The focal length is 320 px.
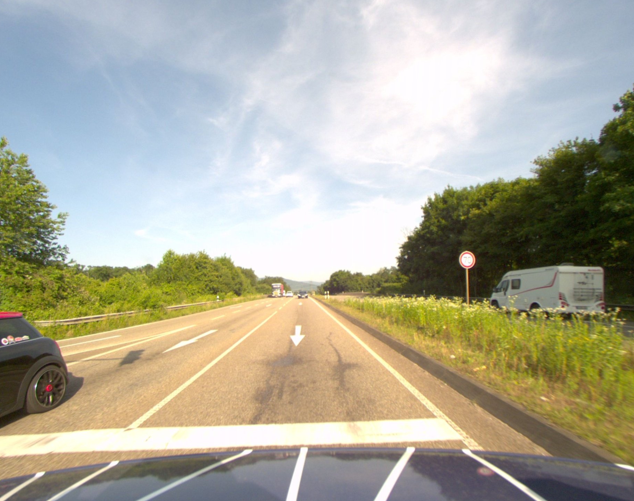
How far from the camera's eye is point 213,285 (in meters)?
45.6

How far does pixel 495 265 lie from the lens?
29.4 meters

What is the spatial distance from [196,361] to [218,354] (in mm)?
790

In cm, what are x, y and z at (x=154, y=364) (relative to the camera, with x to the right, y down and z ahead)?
(-400, 280, 728)

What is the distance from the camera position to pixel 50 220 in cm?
1764

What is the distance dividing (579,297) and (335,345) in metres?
11.9

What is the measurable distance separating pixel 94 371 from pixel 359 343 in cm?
694

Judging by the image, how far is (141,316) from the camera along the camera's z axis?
18.5m

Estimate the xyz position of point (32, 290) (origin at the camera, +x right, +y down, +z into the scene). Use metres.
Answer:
(-14.54, 2.05, 15.32)

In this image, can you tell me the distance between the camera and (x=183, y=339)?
11694mm

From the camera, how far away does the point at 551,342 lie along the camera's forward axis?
603 cm

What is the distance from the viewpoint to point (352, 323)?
1376 centimetres

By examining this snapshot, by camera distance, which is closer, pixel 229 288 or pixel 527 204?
pixel 527 204

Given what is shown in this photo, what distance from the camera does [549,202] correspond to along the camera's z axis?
72.4 ft

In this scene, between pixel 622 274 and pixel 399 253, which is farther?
pixel 399 253

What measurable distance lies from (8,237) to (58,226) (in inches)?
194

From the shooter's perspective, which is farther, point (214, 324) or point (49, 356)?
point (214, 324)

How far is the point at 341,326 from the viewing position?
13199 mm

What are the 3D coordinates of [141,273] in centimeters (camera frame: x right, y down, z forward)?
(-4027, 553, 7030)

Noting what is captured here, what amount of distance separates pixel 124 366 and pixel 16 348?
3812 millimetres

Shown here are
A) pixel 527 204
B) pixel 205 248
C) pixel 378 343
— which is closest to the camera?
pixel 378 343

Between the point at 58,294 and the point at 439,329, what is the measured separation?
19196 millimetres

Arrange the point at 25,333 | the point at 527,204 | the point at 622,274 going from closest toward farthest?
the point at 25,333, the point at 622,274, the point at 527,204
